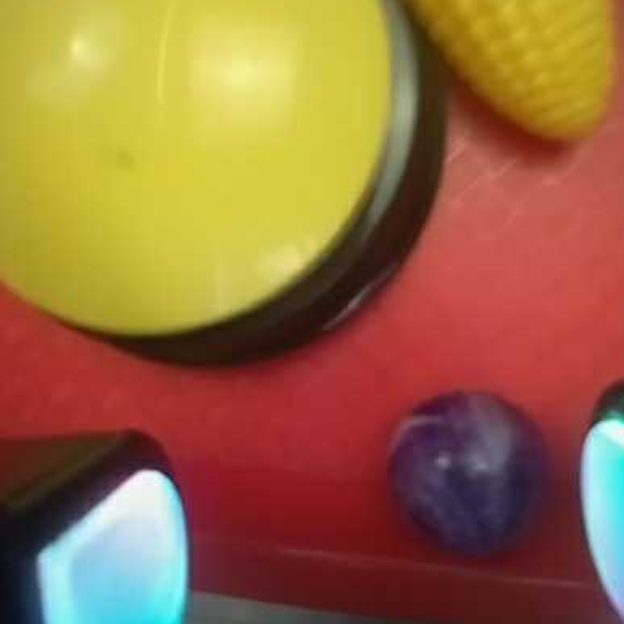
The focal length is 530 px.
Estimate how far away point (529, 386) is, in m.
0.100
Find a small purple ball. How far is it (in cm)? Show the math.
Position in the image: (468, 470)
Edge pixels: (469, 392), (469, 553)
Size in pixels = 553 − 392 = 161 px
True size ≈ 2.4 cm
Depth = focal length × true size ÷ size in pixels = 530 × 2.4 ÷ 161 = 7.9 cm
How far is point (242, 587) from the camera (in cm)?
9.0
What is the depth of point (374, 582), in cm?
8.8
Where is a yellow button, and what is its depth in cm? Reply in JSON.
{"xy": [162, 97], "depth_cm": 6.7}
